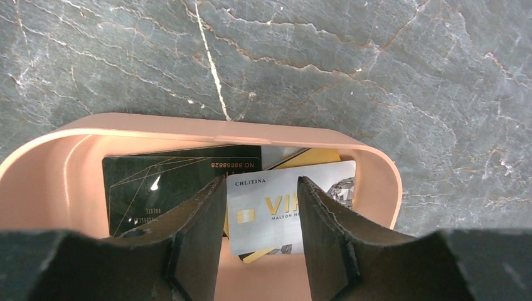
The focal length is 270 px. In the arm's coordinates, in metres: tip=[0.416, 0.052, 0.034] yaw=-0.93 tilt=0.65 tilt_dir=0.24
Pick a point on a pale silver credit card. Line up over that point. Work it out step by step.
Pale silver credit card: pixel (263, 206)
Where the gripper would land: (256, 174)
Error right in the picture ~ 0.004 m
Error up in the picture ~ -0.022 m
Picture right, in the arm's axes = (cos(yaw), sin(yaw)) = (cos(-0.93), sin(-0.93)) = (0.598, -0.802)
Picture up, in the arm's axes = (-sin(yaw), cos(yaw)) = (0.802, 0.598)
Move = error right * picture right + error up * picture up = 0.004 * (0.598, -0.802) + (-0.022) * (0.802, 0.598) = (-0.015, -0.016) m
New position = tip + move = (0.416, 0.052) + (-0.015, -0.016) = (0.401, 0.036) m
Distance to move = sqrt((-0.015)**2 + (-0.016)**2) = 0.022 m
Lined up before the move (within 0.02 m)? 0.022 >= 0.02, so no
